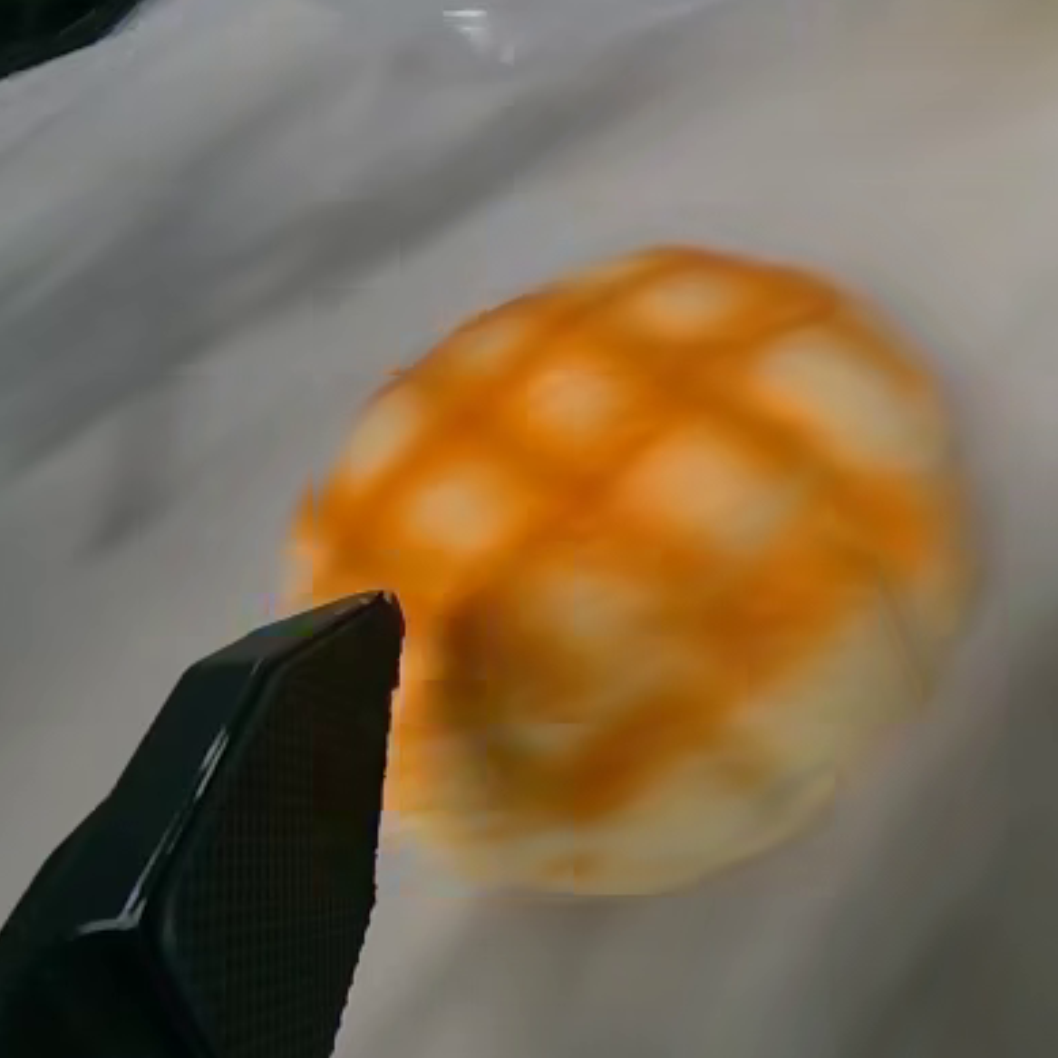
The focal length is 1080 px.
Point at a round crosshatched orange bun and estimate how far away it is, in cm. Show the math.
Location: (656, 507)
Endpoints: (529, 293), (772, 843)
Apparent size = sqrt((772 - 529)^2 + (843 - 293)^2) = 601 px
Physical size: about 6.5 cm
Distance = focal length * physical size / apparent size = 1080 * 6.5 / 601 = 11.7 cm
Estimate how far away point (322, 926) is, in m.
0.080
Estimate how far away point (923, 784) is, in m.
0.115
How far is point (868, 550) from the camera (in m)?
0.109
